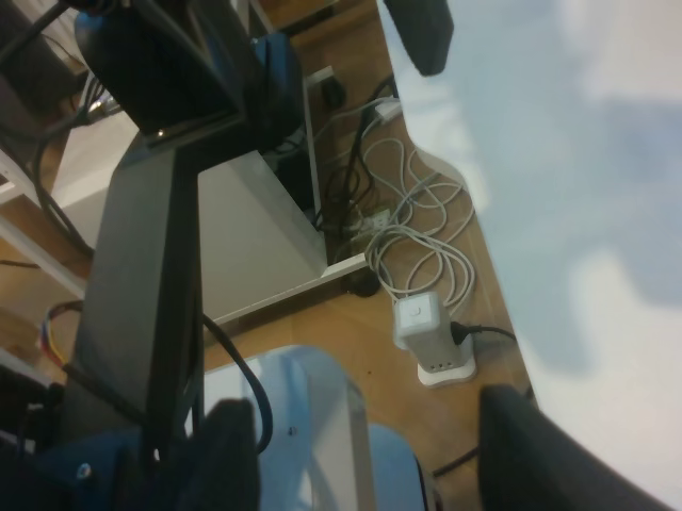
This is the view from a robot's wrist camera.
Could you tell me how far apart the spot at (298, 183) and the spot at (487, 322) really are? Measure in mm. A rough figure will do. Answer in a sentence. Measured in 3D, the distance from the spot at (298, 183) to the spot at (487, 322) is 537 millimetres.
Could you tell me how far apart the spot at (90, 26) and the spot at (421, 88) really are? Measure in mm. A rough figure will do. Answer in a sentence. Measured in 3D, the distance from the spot at (90, 26) to the spot at (421, 88) is 205 millimetres.
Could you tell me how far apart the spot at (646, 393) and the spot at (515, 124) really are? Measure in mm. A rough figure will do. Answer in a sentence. Measured in 3D, the distance from the spot at (646, 393) to the spot at (515, 124) is 171 millimetres.
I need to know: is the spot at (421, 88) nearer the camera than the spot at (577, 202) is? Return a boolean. False
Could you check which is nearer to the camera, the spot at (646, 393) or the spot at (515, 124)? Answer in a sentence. In the comparison between the spot at (646, 393) and the spot at (515, 124), the closer to the camera is the spot at (646, 393).
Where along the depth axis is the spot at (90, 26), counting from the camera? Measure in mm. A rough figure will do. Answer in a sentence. The distance from the camera to the spot at (90, 26) is 391 millimetres.
